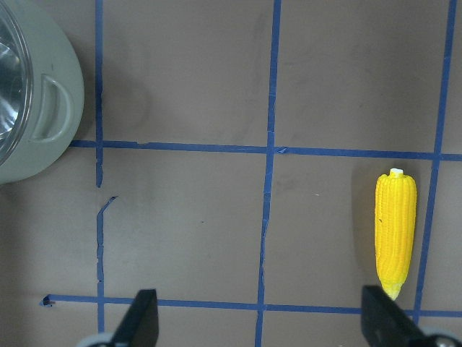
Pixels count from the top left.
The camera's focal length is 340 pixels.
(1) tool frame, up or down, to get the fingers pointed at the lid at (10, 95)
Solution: Move up.
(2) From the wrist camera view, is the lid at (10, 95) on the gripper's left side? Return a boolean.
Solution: True
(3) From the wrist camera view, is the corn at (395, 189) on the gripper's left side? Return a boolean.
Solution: False
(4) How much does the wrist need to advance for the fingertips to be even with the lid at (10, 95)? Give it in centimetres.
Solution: Roughly 27.6 centimetres.
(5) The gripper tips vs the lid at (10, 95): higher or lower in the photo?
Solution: In the photo, the gripper tips appear lower than the lid at (10, 95).
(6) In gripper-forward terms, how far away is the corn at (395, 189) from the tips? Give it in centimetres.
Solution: Around 27.9 centimetres to go.
